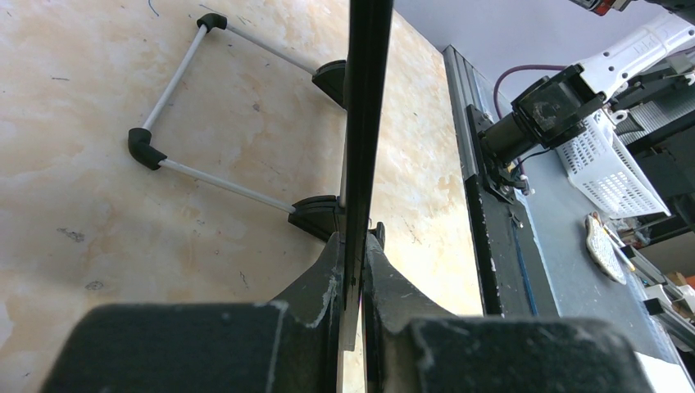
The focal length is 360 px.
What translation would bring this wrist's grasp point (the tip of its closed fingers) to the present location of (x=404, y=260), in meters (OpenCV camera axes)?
(0.043, 0.035, 0.147)

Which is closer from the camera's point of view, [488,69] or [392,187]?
[392,187]

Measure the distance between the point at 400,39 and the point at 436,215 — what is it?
0.34m

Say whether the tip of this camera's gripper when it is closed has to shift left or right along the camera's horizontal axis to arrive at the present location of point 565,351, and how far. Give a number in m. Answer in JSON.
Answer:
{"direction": "right", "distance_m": 0.019}

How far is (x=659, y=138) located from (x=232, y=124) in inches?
237.12

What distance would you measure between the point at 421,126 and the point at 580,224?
17.95 inches

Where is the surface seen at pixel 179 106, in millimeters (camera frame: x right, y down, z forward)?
(-112, -58, 227)

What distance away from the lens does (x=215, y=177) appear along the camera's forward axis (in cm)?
21.5

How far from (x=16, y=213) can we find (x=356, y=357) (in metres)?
0.19

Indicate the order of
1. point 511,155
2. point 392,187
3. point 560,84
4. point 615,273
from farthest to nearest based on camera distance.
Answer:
point 615,273
point 511,155
point 560,84
point 392,187

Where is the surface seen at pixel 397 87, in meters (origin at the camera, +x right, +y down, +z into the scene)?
(0.058, -0.145, 0.469)

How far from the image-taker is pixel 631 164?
91.4 centimetres

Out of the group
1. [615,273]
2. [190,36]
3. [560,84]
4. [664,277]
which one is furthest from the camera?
[664,277]

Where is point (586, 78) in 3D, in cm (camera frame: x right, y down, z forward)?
(29.5, -15.0, 44.4)

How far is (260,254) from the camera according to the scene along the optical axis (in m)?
0.21

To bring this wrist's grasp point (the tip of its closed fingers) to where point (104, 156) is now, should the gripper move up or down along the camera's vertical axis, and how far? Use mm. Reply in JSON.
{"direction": "up", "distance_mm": 40}

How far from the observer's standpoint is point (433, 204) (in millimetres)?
376

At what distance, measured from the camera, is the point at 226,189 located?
8.64 inches

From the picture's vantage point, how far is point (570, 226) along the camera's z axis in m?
0.65

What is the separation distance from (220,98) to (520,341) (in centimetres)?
26.2

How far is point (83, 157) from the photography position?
0.17m

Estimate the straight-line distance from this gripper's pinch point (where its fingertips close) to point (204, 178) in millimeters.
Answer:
112

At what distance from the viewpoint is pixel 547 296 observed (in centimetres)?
42.4

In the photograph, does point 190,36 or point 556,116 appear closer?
point 190,36

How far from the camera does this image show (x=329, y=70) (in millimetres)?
312

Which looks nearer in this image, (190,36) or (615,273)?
(190,36)

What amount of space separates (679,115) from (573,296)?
231.82 inches
